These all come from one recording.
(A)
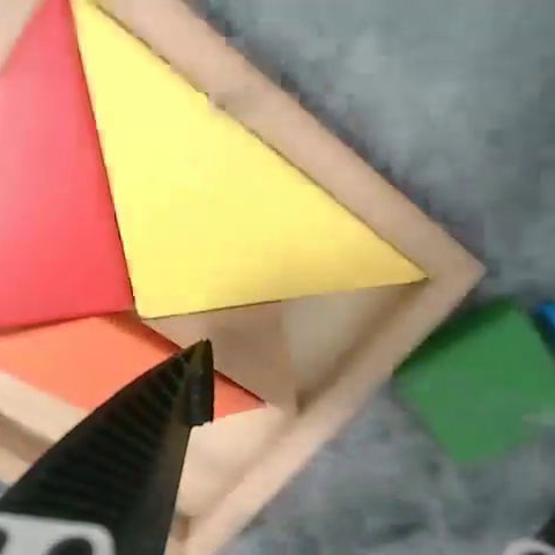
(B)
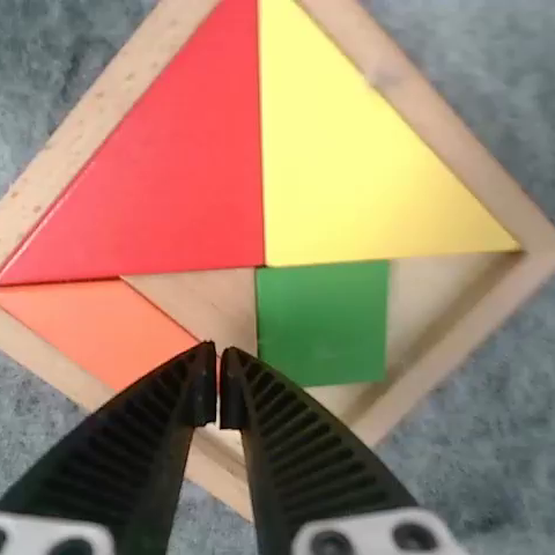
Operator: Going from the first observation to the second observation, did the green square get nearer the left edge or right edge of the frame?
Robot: left edge
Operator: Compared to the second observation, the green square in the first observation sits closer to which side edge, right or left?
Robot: right
